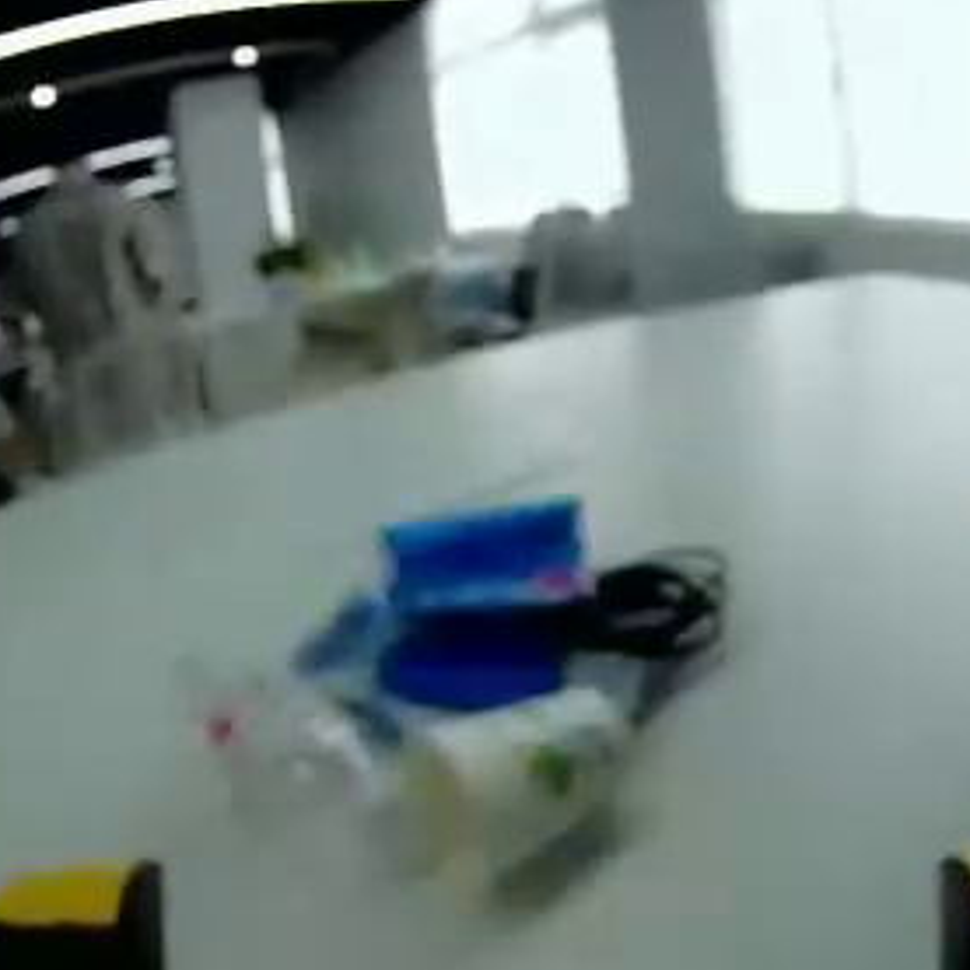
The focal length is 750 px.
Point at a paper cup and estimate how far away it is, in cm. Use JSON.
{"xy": [506, 779], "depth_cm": 26.9}
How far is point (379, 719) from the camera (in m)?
0.39
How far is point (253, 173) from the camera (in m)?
4.84
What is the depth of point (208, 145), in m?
4.55
